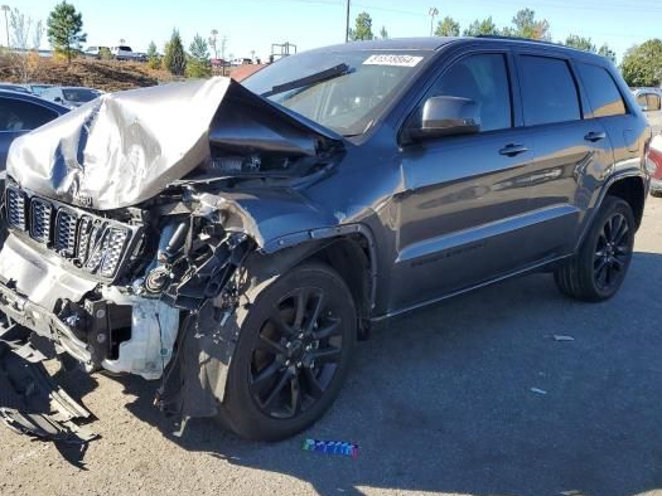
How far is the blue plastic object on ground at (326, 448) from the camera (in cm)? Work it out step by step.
Edges: (302, 445), (358, 450)
Real size ~ 27.9 cm
Apparent size = sqrt((358 - 302)**2 + (450 - 445)**2) = 56 px
Focal length ~ 650 px
Distance from the camera = focal length * real size / apparent size = 650 * 27.9 / 56 = 323.8 cm
